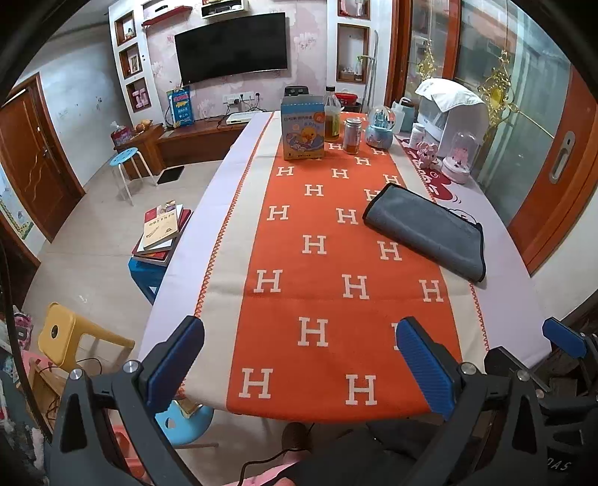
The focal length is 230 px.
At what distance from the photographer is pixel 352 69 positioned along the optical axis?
1.596 m

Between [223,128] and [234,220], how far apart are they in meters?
1.799

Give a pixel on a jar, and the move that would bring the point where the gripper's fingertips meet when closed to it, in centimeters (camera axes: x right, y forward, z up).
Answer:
(352,135), offset (16.5, 48.9, 39.0)

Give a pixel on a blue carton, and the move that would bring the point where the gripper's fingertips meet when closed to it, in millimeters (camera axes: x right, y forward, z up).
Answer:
(301,126), offset (11, 434, 380)

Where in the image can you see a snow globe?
(379,126)

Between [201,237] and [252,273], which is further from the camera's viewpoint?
[201,237]

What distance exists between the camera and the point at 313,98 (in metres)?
0.523

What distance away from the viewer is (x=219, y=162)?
2.068m

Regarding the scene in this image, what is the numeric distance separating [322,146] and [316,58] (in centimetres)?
176.2

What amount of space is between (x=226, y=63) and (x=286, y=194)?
2.067 metres

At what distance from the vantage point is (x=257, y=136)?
30.40 inches

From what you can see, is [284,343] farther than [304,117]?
No

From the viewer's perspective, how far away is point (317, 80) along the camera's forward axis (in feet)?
5.724

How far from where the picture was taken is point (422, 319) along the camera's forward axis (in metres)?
0.336

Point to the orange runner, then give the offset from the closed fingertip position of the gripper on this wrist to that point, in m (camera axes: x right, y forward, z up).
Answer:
(317,261), offset (0.036, 0.287, 0.019)

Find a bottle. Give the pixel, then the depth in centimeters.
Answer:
(332,115), 65.3 centimeters

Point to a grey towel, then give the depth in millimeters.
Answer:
(426, 232), 438 millimeters

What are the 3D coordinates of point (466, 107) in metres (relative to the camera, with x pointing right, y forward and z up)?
(0.553, 0.486, 0.478)

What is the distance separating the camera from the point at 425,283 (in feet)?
1.241

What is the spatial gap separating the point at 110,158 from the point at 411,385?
412.1 cm

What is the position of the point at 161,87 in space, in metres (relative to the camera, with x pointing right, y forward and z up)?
(-1.474, 1.671, 1.788)

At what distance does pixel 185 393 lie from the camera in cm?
27.1

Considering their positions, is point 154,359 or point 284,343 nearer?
point 154,359
